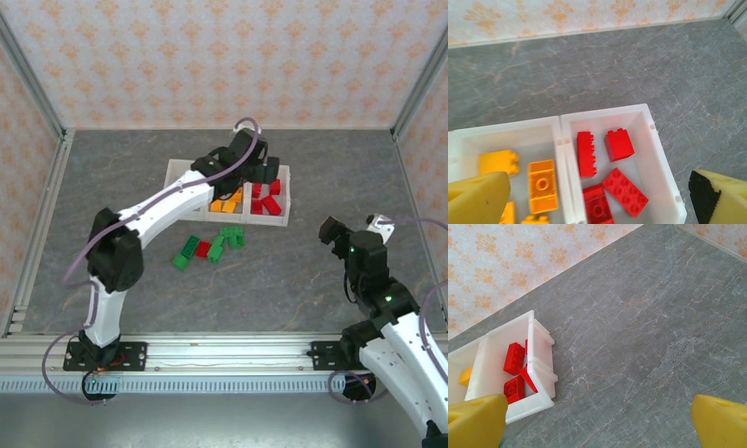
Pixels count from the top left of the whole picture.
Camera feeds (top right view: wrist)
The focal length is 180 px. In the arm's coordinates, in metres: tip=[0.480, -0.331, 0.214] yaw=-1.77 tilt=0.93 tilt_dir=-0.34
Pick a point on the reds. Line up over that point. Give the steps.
Reds: at (618, 144)
Where the gripper would land: (579, 193)
Error right in the picture ≈ 0.059 m
Error up in the picture ≈ 0.068 m
Picture right, in the arm's axes = (cos(yaw), sin(yaw)) = (cos(-1.77), sin(-1.77)) = (-0.198, -0.980)
Picture up, in the arm's axes = (-sin(yaw), cos(yaw)) = (0.980, -0.198)
Move = error right * picture right + error up * picture up = 0.059 * (-0.198, -0.980) + 0.068 * (0.980, -0.198) = (0.055, -0.071) m
Goal = tip + move = (0.480, -0.331) + (0.055, -0.071) = (0.535, -0.402) m
Distance to move = sqrt(0.055^2 + (-0.071)^2) = 0.090 m
Lined up before moving (within 0.02 m)? 0.090 >= 0.02, so no
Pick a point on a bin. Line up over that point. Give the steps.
Bin: at (660, 154)
Where the gripper would land: (579, 193)
Error right in the picture ≈ 0.099 m
Error up in the picture ≈ 0.045 m
Picture right, in the arm's axes = (cos(yaw), sin(yaw)) = (cos(-1.77), sin(-1.77)) = (-0.198, -0.980)
Picture up, in the arm's axes = (-sin(yaw), cos(yaw)) = (0.980, -0.198)
Move = error right * picture right + error up * picture up = 0.099 * (-0.198, -0.980) + 0.045 * (0.980, -0.198) = (0.024, -0.106) m
Goal = tip + move = (0.480, -0.331) + (0.024, -0.106) = (0.504, -0.437) m
Distance to move = sqrt(0.024^2 + (-0.106)^2) = 0.109 m
Lined up before moving (within 0.02 m)? 0.109 >= 0.02, so no
